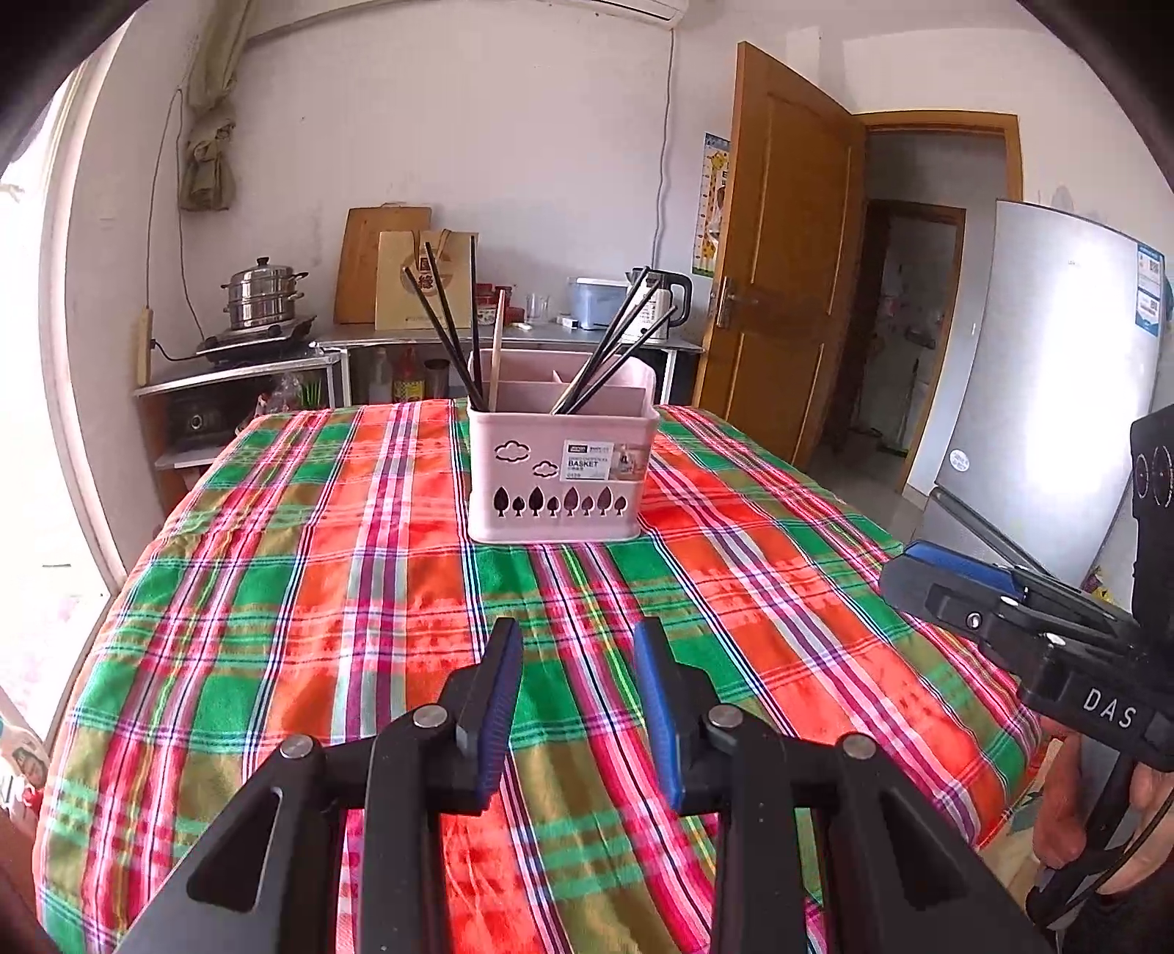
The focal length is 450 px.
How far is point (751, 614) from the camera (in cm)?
31.4
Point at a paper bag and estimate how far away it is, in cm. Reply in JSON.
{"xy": [397, 306], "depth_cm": 120.2}
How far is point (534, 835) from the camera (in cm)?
16.6
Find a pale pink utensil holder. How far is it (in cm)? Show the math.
Pixel: (552, 478)
Opposite edges: (470, 446), (652, 445)
Apparent size = √((652 − 470)² + (446 − 445)²) = 182 px
Actual size ≈ 14.0 cm
Depth = focal length × actual size ÷ apparent size = 450 × 14.0 ÷ 182 = 34.6 cm
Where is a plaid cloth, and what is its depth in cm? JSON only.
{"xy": [315, 588], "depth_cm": 28.4}
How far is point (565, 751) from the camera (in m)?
0.21
